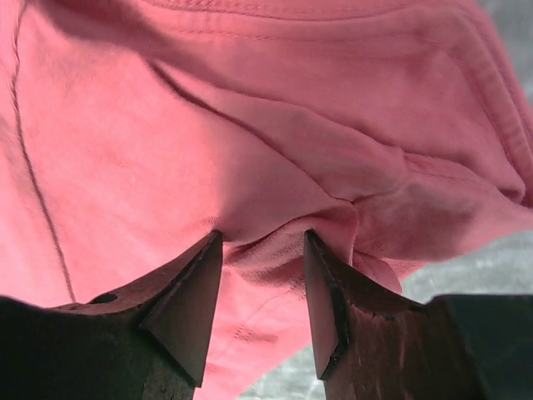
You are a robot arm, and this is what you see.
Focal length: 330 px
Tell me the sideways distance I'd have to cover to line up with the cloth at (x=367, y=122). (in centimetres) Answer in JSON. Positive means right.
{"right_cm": 3.9}
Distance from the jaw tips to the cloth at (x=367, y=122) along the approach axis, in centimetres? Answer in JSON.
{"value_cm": 1.3}
